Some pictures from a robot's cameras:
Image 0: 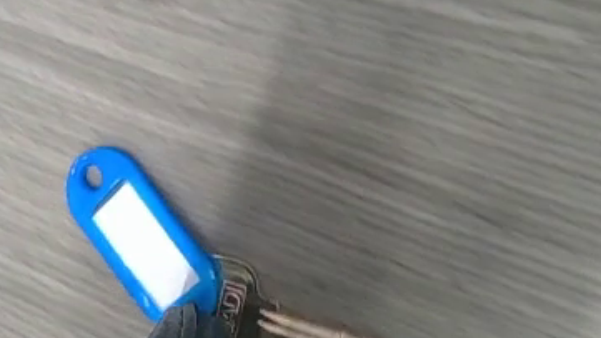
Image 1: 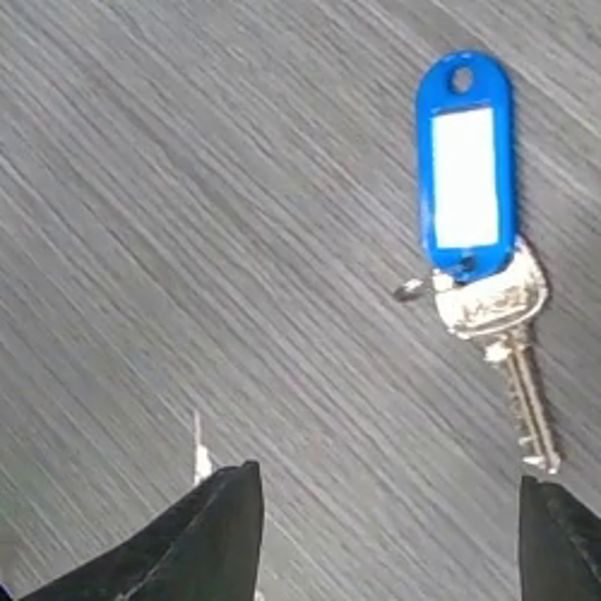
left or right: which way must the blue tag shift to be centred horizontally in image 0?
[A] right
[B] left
[A]
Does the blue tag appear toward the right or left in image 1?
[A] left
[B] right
[B]
